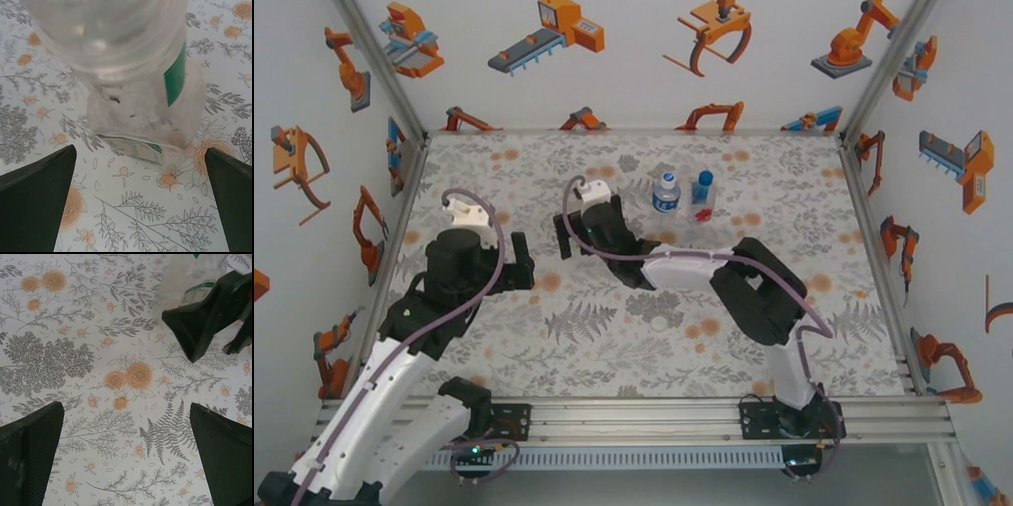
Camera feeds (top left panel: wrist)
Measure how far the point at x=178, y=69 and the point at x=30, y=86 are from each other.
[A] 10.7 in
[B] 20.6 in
A
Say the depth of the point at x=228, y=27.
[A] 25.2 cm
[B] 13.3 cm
A
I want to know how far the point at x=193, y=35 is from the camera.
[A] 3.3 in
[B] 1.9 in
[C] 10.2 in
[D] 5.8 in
C
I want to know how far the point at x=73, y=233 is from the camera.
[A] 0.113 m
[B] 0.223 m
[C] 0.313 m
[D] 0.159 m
B
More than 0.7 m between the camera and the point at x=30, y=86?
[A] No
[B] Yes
A
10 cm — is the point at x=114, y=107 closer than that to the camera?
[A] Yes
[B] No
A
